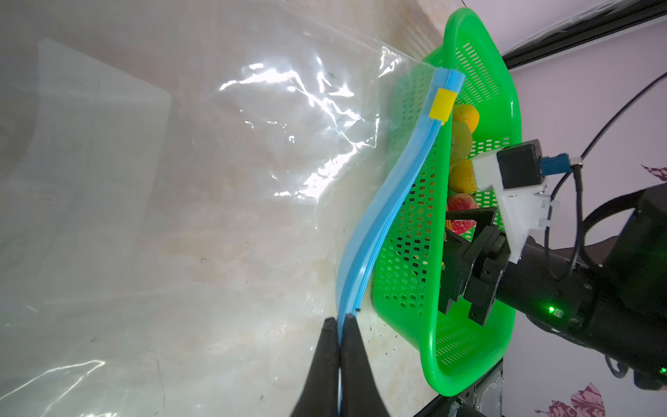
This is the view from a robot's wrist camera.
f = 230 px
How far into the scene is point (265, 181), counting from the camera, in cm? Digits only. 20.0
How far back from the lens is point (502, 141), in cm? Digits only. 39.5
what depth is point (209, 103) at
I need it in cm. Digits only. 17.3
